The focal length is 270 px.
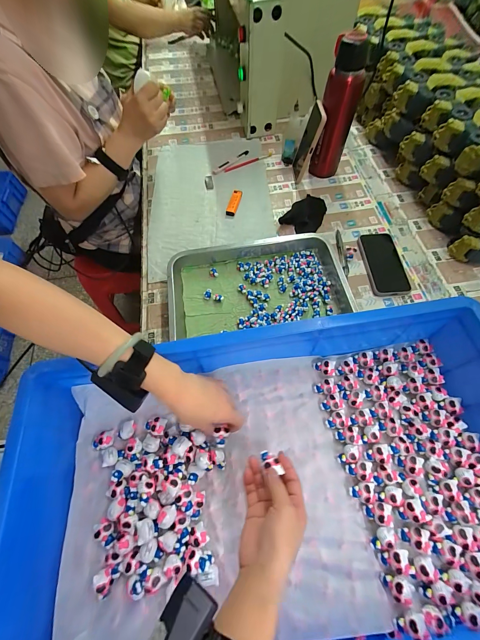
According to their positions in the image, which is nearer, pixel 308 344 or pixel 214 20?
pixel 308 344

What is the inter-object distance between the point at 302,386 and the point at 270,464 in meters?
0.152

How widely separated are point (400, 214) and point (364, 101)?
1.312ft

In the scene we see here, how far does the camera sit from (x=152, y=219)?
0.711 m

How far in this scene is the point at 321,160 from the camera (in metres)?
0.720

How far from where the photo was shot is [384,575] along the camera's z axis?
344 mm

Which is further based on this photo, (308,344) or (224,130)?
(224,130)

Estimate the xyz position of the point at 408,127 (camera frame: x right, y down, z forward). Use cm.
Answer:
(42.6, -48.5, 68.6)

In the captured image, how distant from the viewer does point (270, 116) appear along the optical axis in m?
0.876

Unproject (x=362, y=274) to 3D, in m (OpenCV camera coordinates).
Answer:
(0.272, -0.101, 0.604)

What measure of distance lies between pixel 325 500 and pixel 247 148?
89.1 centimetres

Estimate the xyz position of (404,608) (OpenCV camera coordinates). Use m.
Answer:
(0.196, 0.343, 0.324)

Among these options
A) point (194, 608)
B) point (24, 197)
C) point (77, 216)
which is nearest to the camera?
point (194, 608)

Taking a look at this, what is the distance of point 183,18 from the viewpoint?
3.543 ft

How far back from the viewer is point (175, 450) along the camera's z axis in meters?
0.391

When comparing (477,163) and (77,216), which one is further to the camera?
(77,216)

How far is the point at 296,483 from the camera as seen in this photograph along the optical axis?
1.105 feet

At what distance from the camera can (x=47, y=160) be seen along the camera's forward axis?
20.26 inches

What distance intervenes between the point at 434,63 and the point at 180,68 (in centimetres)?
90.1

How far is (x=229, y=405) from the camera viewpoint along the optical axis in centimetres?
36.4

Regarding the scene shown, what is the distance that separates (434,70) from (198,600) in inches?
41.26

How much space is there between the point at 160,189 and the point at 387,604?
929mm

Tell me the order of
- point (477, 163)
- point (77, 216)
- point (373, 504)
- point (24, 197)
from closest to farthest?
point (373, 504) < point (477, 163) < point (77, 216) < point (24, 197)
